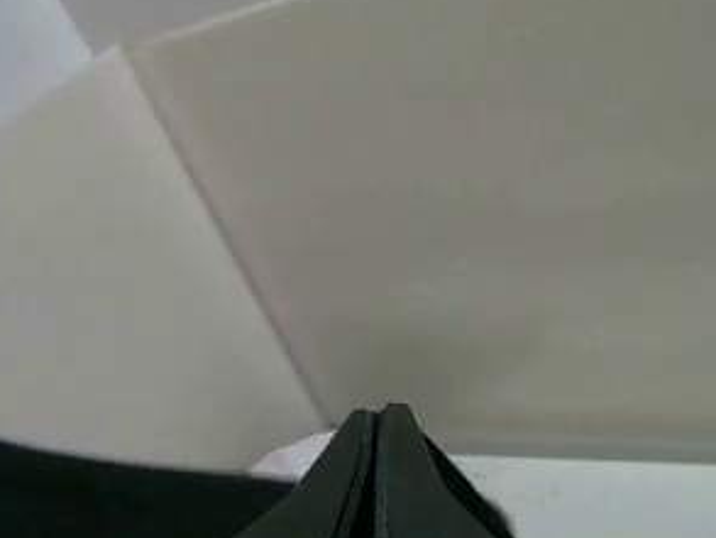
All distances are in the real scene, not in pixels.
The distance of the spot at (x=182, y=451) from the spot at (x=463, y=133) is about 48cm.
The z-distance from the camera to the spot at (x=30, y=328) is 95cm.
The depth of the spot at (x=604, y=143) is 82cm.
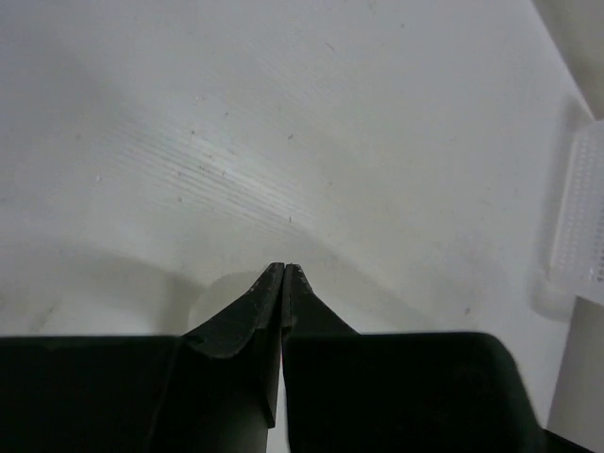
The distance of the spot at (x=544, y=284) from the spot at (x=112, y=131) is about 66cm.
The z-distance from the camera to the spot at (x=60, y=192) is 20cm.
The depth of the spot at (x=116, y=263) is 22cm.
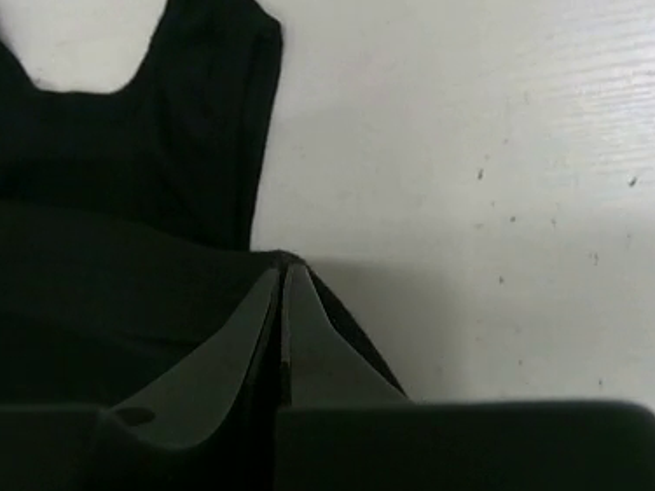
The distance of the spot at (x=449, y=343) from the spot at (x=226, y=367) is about 19cm.
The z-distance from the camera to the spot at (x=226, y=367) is 9cm.
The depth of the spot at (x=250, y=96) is 30cm.
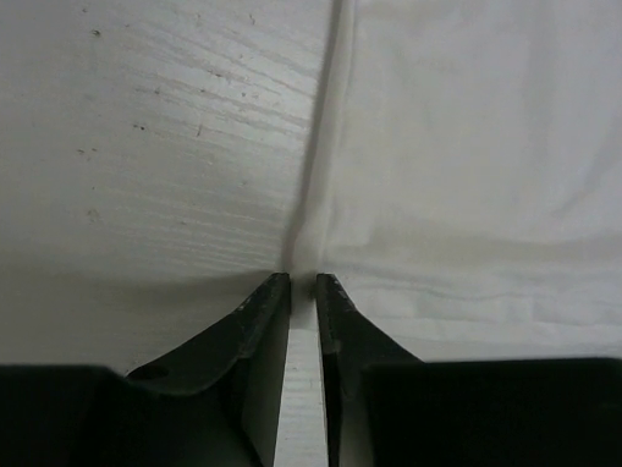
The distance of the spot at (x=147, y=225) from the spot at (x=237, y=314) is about 4cm.
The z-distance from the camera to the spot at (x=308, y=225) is 15cm.
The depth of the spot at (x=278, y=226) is 15cm.
